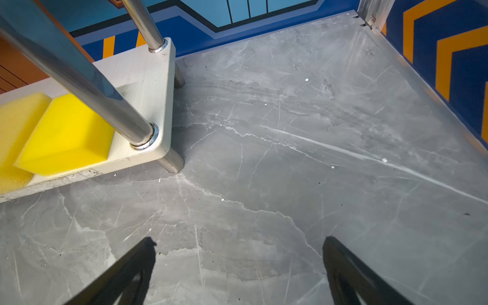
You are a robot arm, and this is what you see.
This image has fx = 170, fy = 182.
Query: Determine the displacement, expressed in the gripper frame, that brings the fingertips to the yellow foam sponge located at (68, 143).
Result: 15.0 centimeters to the left, then 2.2 centimeters up, then 7.8 centimeters forward.
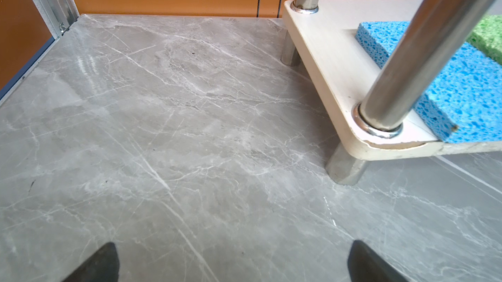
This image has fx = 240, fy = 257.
Query: Determine the displacement, expressed in the gripper frame, that brings the fingertips to the blue sponge located at (477, 104).
Result: 15.1 centimeters to the right, then 3.1 centimeters up, then 7.0 centimeters forward.
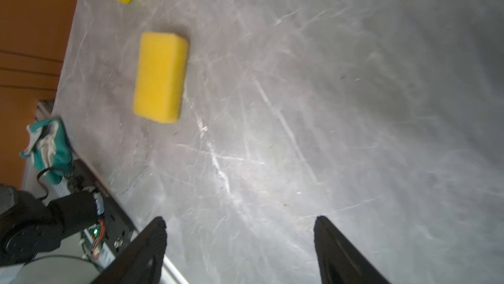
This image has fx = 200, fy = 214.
Query: Determine the displacement, expressed in the gripper frame, that brings the fingertips to the yellow rectangular foam sponge located at (164, 49).
Result: 9.7 centimeters to the left, then 4.0 centimeters up, then 21.3 centimeters forward.
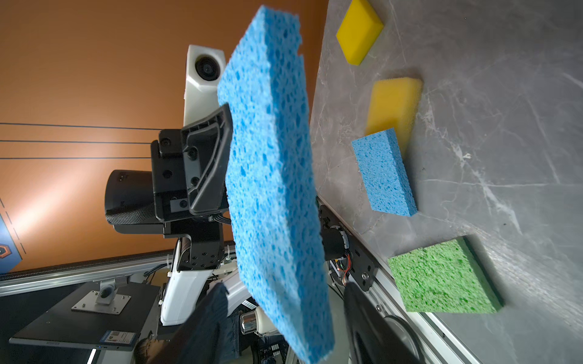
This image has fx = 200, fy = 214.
Query: Determine the displacement, expressed in the gripper frame, that brings the fingertips to the yellow sponge located at (361, 27).
Result: 13.8 centimeters to the right, then 14.5 centimeters up, then 36.2 centimeters forward.
